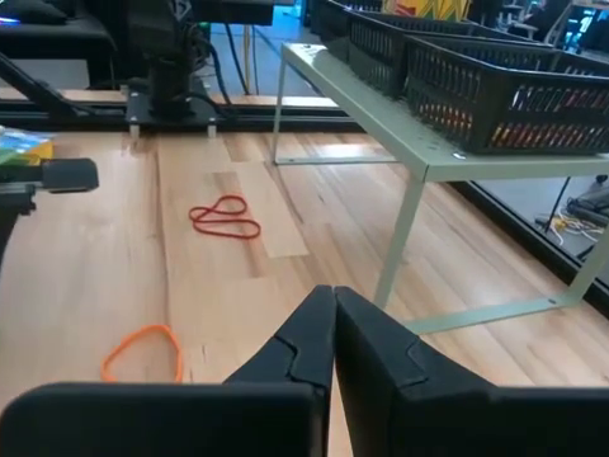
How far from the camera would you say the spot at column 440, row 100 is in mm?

279 millimetres

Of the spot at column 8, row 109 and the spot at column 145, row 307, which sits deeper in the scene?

The spot at column 8, row 109

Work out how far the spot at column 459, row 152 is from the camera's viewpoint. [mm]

261 millimetres

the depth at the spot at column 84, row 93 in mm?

667 millimetres

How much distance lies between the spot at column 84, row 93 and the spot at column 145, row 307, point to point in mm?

507 millimetres

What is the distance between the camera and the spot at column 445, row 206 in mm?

530 millimetres

